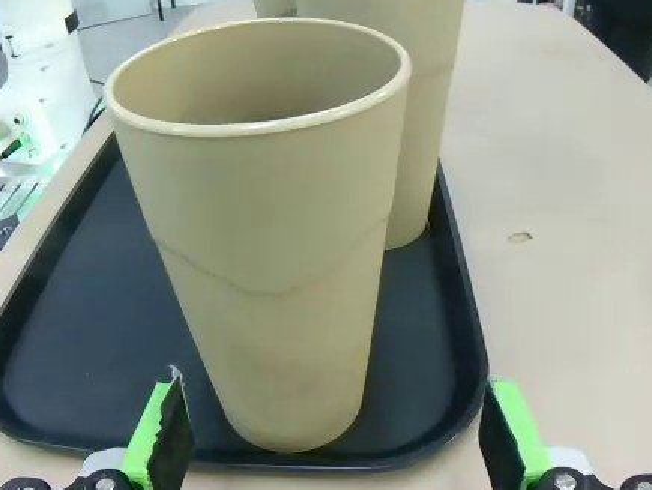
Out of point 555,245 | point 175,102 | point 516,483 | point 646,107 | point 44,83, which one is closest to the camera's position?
point 516,483

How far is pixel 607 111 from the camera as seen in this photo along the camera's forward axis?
474 millimetres

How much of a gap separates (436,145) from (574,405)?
155mm

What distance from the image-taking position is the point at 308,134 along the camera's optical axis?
11.9 cm

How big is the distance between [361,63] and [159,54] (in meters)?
0.065

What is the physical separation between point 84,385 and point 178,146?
0.183m

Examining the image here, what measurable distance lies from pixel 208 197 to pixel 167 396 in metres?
0.049

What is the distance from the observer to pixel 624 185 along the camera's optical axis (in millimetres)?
376

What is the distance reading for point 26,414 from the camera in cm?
23.5

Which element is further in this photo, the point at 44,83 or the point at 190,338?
the point at 44,83

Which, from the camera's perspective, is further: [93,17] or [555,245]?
[93,17]

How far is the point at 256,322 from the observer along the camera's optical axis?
0.530ft

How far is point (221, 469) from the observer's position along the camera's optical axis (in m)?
0.219

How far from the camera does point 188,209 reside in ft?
0.440

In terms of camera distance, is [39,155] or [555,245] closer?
[555,245]

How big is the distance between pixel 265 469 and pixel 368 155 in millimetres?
146

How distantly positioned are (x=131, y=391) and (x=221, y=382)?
76mm

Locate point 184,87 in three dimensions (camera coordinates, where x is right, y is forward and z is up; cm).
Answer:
(-4.8, 17.4, 5.3)

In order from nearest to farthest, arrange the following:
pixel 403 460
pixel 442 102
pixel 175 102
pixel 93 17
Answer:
pixel 175 102
pixel 403 460
pixel 442 102
pixel 93 17

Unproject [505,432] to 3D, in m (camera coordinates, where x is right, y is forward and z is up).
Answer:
(0.039, 0.111, -0.041)

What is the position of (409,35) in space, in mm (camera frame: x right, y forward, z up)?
(37, 227, 93)

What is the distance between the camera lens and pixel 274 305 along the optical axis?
0.512 feet

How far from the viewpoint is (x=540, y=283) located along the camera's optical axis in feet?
0.987
